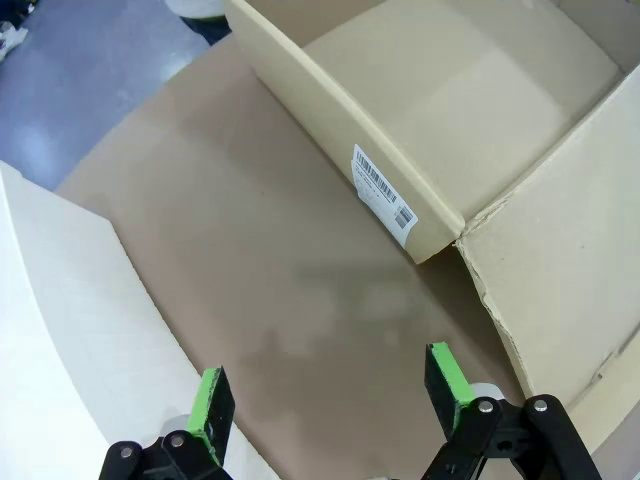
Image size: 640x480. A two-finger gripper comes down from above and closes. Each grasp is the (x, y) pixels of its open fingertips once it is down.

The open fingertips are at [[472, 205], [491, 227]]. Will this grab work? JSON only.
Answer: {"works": true}

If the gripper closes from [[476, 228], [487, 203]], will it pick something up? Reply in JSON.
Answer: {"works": false, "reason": "blocked"}

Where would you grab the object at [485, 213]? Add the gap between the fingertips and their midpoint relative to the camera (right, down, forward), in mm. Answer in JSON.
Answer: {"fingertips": [[485, 190], [507, 219]], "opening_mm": 28, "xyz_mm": [133, -31, 253]}

